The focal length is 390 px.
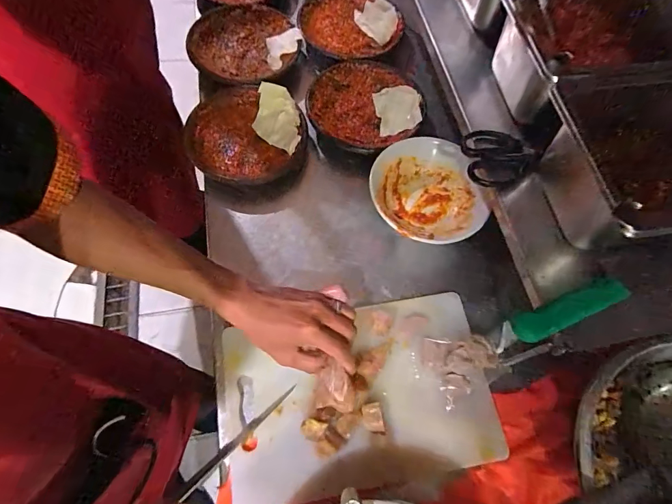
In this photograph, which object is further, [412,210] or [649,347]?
[412,210]

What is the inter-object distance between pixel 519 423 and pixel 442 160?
34.8 centimetres

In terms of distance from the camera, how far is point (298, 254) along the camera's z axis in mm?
520

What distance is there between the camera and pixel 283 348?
394 mm

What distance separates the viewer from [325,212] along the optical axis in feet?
1.765

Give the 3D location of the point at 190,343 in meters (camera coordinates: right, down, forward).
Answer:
(-0.490, 0.308, 1.316)

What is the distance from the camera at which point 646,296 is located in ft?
1.364

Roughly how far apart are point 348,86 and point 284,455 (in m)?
0.536

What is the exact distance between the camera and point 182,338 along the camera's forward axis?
1319 millimetres

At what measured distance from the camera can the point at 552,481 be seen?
0.415 metres

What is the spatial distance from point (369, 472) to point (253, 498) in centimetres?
12.2

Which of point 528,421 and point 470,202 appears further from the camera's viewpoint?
point 470,202

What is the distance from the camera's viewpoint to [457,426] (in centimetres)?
42.2

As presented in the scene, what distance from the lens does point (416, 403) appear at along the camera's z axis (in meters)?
0.437

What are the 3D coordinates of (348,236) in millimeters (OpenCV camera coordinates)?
(17, -21, 535)

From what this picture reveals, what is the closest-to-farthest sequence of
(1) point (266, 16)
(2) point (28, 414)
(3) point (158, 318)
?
(2) point (28, 414) → (1) point (266, 16) → (3) point (158, 318)

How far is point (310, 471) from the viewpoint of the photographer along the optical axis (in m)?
0.408

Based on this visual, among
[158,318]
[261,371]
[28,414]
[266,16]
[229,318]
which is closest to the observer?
[28,414]

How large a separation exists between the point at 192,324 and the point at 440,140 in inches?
43.02

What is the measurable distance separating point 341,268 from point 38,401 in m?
0.333

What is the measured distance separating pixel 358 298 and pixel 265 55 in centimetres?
44.1

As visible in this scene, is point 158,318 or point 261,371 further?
point 158,318

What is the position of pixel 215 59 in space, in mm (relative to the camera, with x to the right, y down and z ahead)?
(-201, -322, 650)
